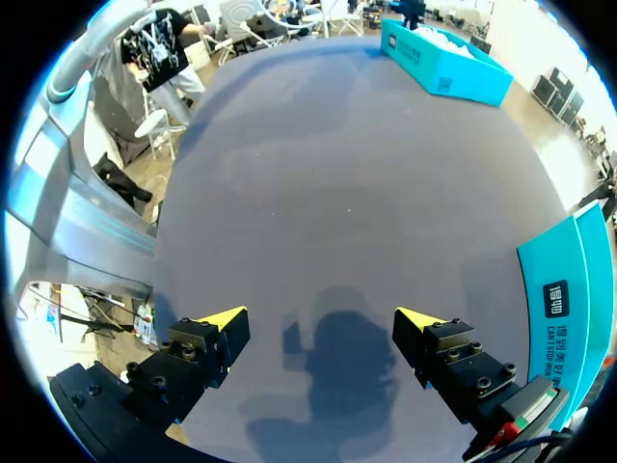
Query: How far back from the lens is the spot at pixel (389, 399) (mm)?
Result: 188 millimeters.
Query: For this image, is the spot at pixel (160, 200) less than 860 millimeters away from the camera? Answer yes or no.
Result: No.
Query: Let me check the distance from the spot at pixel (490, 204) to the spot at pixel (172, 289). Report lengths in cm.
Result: 56.1 centimeters.
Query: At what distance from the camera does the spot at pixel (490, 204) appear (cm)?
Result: 25.9 centimeters.
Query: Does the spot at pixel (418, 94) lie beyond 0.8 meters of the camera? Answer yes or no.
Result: No.
